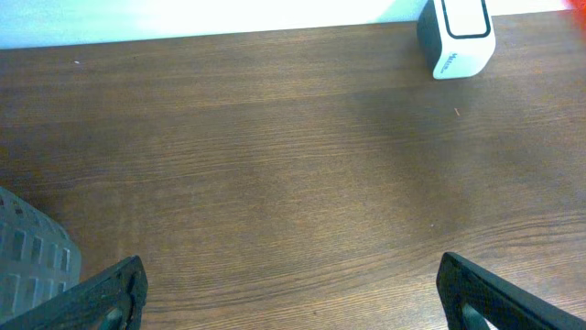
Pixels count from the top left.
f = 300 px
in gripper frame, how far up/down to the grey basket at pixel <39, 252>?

down 11 centimetres

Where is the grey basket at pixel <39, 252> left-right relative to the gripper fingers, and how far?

left 22 centimetres

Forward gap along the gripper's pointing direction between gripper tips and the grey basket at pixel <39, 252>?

about 13 centimetres

